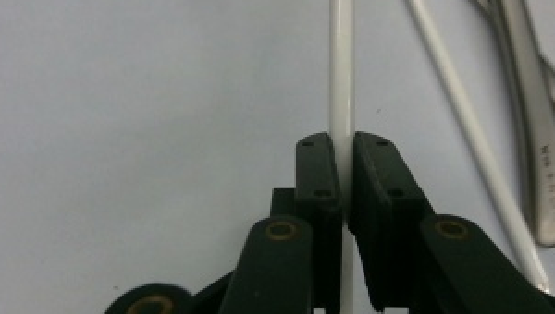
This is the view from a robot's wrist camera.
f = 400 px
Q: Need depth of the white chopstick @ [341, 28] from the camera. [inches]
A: 3.7 inches.
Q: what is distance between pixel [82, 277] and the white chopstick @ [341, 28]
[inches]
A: 4.9 inches.
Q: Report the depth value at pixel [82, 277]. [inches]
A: 5.9 inches.
